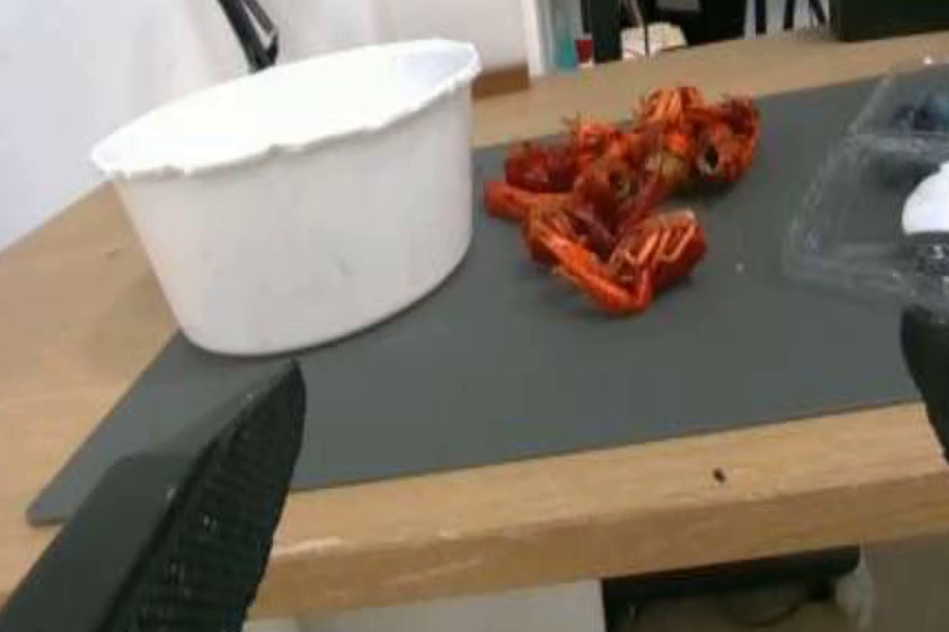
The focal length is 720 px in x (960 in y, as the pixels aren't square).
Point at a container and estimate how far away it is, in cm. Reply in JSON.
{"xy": [300, 201], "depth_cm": 35.1}
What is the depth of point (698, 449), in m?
0.27
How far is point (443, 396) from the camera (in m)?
0.33
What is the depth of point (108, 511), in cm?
8.2
